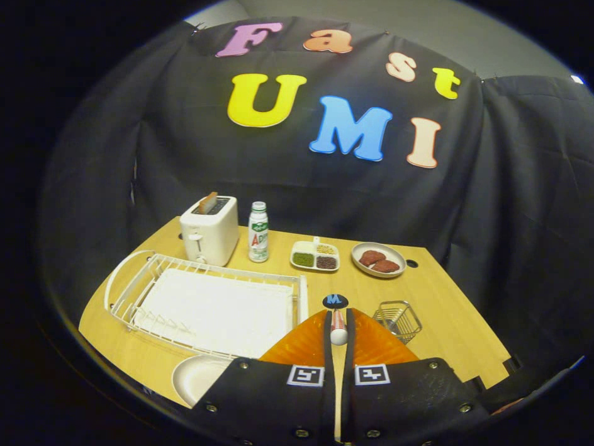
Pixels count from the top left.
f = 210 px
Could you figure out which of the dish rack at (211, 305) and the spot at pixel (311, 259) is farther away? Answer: The spot at pixel (311, 259)
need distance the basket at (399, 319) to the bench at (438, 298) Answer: Roughly 19.4 centimetres
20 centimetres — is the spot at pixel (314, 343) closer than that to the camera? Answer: Yep
